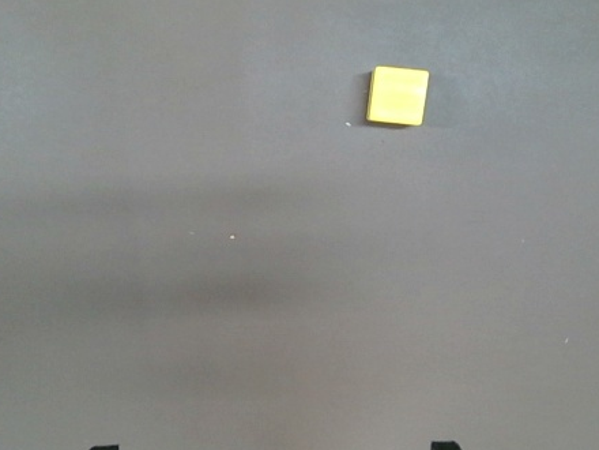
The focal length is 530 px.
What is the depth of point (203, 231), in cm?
57.9
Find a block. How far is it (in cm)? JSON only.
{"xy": [396, 98], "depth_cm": 49.9}
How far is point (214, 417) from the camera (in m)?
0.637
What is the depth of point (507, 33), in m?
0.517
